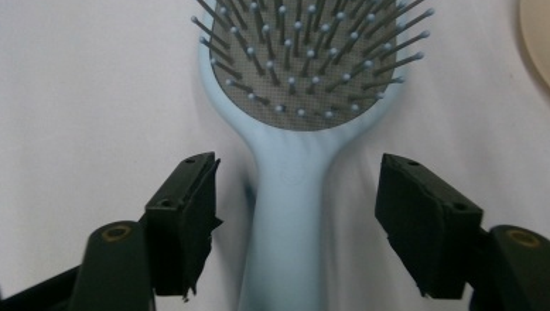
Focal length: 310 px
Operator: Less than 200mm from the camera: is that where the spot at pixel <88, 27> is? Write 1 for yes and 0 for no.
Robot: 1
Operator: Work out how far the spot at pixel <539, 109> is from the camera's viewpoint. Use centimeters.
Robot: 11.5cm.
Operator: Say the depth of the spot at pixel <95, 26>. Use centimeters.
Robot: Looks like 12.1cm.
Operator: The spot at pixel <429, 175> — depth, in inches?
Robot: Depth: 3.0in.
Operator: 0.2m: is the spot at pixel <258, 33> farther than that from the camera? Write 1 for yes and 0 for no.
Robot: 0
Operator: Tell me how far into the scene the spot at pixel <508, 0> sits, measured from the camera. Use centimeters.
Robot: The spot at pixel <508, 0> sits about 12.3cm away.
